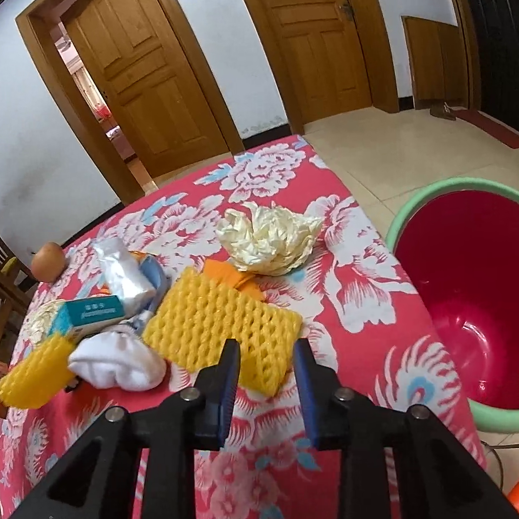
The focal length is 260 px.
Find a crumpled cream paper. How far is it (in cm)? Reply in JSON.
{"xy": [268, 240], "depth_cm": 16.2}
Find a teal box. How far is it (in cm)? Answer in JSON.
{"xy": [91, 315], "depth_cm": 14.3}
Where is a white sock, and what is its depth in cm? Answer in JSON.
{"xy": [118, 365], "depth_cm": 13.2}
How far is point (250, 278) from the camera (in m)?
0.18
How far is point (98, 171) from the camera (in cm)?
140.0
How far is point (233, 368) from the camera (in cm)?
10.7
